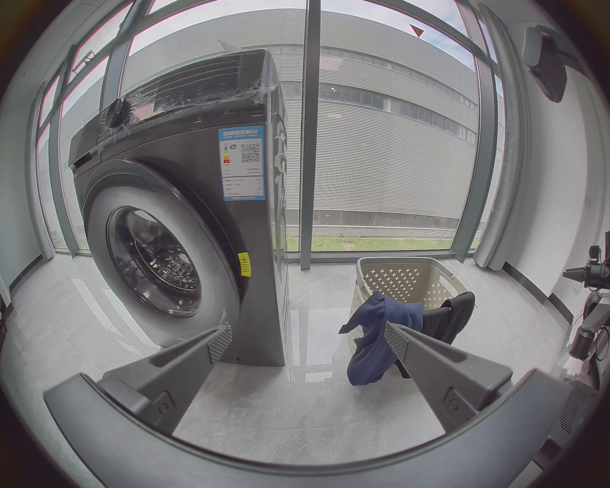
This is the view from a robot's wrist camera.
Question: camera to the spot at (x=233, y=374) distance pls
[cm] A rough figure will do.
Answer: Approximately 48 cm.

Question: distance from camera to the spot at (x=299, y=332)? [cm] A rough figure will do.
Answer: I'd say 67 cm.

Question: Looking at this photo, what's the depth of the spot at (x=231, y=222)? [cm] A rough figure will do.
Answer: Its depth is about 26 cm.

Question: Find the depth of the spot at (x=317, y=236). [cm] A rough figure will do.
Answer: 116 cm, roughly.

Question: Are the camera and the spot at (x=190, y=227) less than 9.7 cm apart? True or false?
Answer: False

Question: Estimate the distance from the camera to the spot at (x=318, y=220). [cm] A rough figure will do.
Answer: Its depth is about 111 cm.

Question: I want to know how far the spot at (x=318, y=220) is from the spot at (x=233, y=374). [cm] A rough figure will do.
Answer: Just about 96 cm.

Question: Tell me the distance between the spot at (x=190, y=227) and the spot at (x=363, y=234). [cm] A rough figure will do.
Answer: About 114 cm apart.

